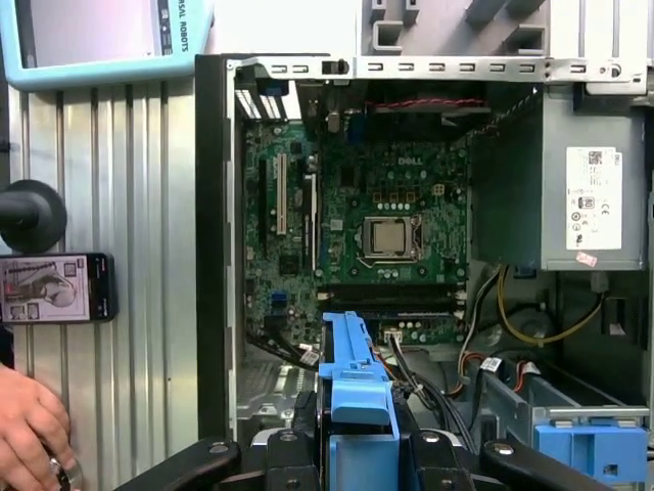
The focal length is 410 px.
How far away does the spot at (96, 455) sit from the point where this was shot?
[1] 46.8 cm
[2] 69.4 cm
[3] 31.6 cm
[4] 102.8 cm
[1] 46.8 cm
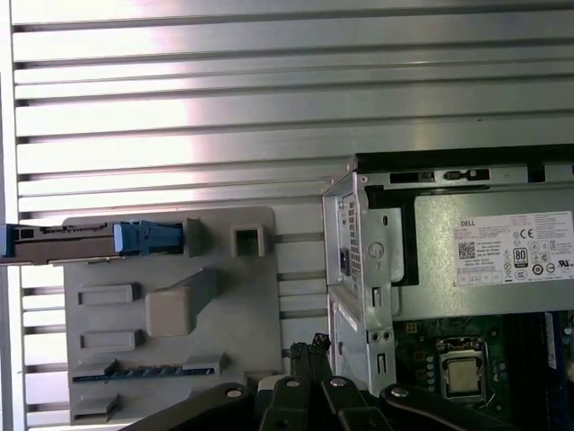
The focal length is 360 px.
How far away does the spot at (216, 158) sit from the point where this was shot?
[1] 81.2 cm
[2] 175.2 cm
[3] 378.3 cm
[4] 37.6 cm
[4] 37.6 cm
